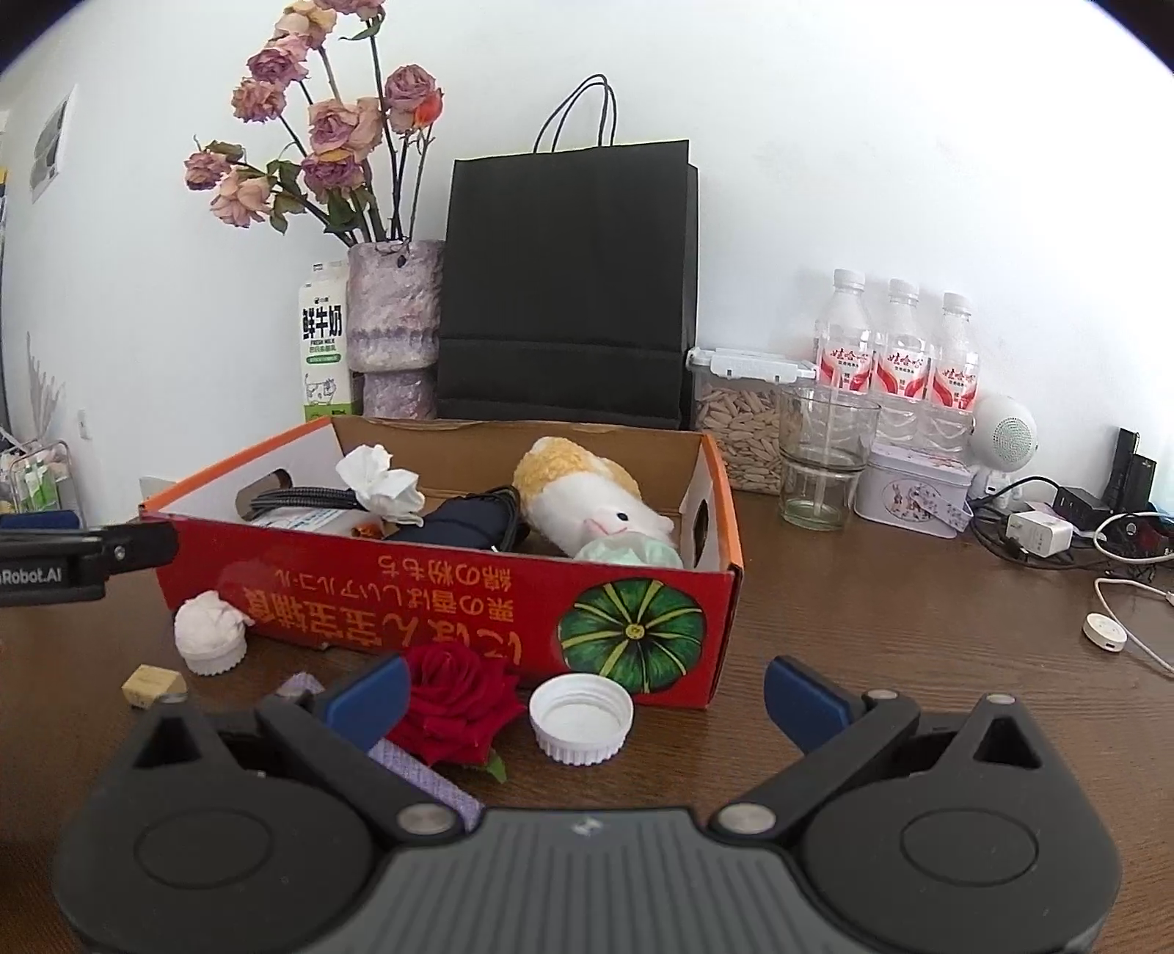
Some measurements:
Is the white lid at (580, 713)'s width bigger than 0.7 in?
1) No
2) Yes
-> 2)
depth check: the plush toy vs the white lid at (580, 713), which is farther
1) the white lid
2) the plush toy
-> 2)
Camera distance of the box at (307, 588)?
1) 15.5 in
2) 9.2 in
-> 2)
